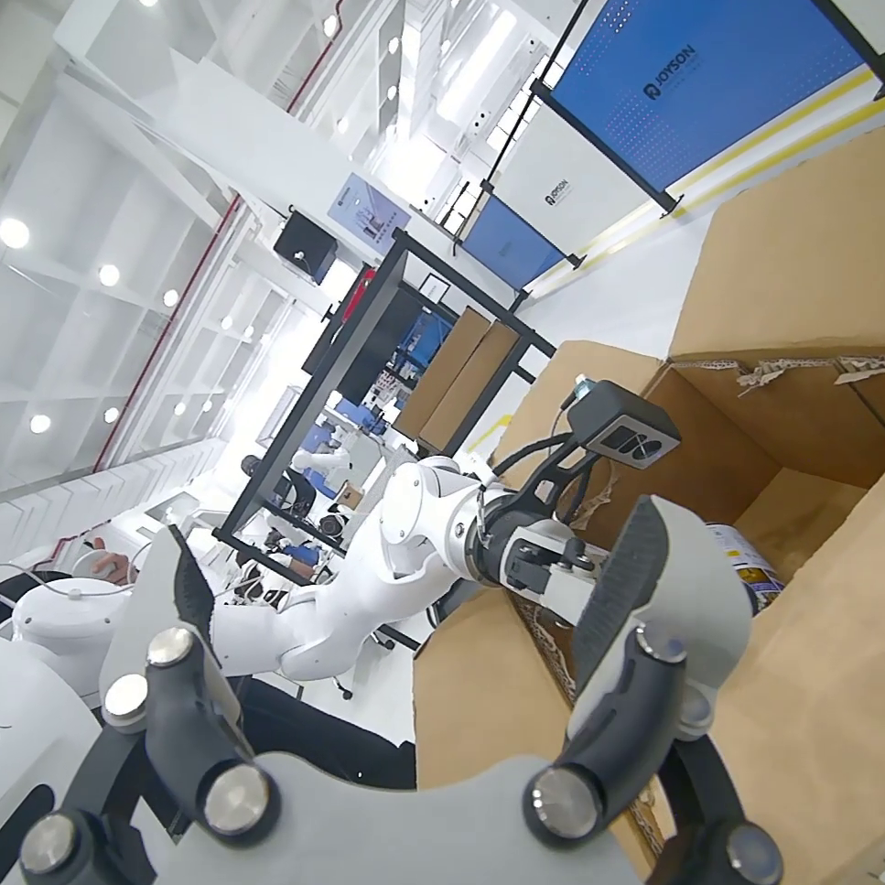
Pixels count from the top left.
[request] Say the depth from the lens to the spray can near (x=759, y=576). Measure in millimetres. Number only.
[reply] 305
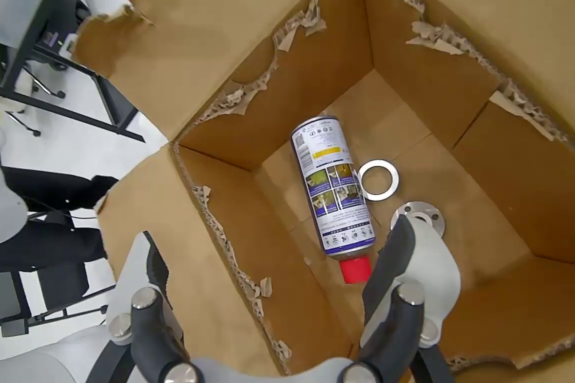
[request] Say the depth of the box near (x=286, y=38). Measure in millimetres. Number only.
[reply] 214
